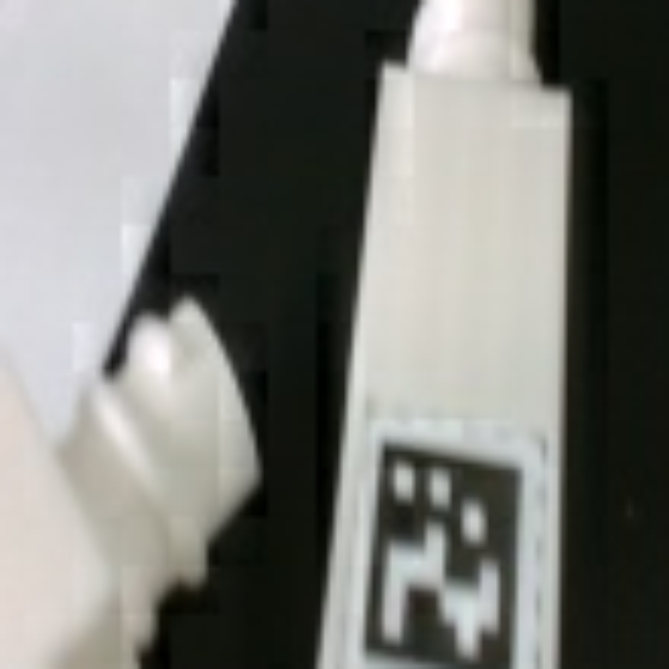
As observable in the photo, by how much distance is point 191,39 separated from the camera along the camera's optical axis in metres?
0.206

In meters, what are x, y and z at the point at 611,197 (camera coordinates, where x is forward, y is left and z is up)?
(0.190, -0.055, 0.015)

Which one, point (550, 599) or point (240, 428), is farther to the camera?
point (240, 428)

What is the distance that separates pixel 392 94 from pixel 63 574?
6.7cm

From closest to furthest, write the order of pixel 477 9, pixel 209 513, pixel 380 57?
pixel 209 513, pixel 477 9, pixel 380 57

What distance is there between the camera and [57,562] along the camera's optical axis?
0.425 feet

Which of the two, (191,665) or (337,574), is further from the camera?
(191,665)

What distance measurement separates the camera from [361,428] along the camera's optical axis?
136mm

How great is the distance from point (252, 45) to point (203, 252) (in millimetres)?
32

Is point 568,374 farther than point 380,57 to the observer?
No

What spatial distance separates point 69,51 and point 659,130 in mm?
122

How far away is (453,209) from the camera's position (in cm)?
14.9

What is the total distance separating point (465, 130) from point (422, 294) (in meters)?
0.020

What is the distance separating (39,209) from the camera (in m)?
0.190

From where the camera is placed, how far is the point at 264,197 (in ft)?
0.626

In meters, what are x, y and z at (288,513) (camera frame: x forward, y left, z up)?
(0.166, 0.008, -0.018)

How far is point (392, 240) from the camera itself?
0.147 meters

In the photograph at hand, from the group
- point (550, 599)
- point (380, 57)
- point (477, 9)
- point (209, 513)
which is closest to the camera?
point (550, 599)

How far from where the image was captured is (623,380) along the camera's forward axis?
0.175 m

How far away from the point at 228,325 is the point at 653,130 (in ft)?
0.292

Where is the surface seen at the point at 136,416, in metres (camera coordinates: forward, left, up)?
(0.144, 0.029, -0.007)

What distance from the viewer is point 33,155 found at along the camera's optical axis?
0.195 m
